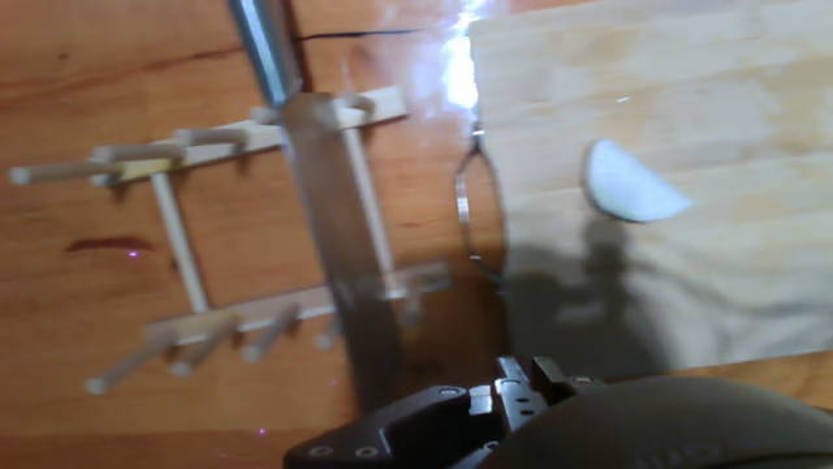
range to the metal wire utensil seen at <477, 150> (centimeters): 39.3
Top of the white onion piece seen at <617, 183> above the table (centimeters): 4.0
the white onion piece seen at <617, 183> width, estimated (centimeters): 3.4
